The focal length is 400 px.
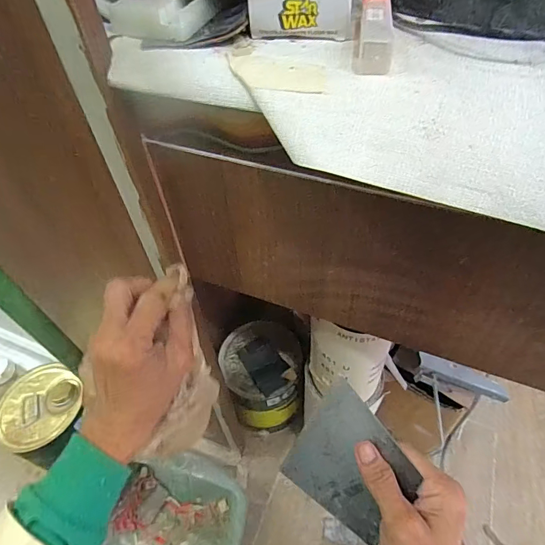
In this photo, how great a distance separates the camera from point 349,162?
0.201m

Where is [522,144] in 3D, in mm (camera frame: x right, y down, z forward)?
(114, -59, 177)

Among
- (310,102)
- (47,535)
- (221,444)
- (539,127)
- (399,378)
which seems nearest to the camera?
(539,127)

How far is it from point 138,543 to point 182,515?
3.40 inches

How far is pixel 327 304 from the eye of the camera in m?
0.371

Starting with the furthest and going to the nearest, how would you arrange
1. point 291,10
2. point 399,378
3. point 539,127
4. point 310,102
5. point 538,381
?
point 399,378 > point 538,381 > point 291,10 > point 310,102 > point 539,127

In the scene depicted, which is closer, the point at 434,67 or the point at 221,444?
the point at 434,67

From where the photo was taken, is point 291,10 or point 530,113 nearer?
point 530,113

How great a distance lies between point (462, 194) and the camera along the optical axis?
0.614 ft

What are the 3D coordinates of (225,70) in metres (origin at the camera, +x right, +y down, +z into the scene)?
(-0.027, -0.118, 0.228)

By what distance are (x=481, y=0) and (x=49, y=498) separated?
44.2 centimetres

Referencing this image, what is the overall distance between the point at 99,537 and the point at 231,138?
0.310m

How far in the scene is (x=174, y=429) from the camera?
0.413 metres

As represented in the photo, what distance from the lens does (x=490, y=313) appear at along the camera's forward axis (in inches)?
11.75

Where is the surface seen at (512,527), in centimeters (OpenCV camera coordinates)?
(44.9, 47.3, 77.1)

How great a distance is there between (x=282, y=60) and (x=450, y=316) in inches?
8.99

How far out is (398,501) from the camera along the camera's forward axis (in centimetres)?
30.3

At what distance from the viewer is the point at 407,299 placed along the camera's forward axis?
0.325m

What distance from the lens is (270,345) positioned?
31.46 inches

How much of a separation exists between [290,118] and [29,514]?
31.9 cm

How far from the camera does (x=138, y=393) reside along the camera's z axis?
327 mm

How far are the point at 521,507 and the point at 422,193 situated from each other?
871mm
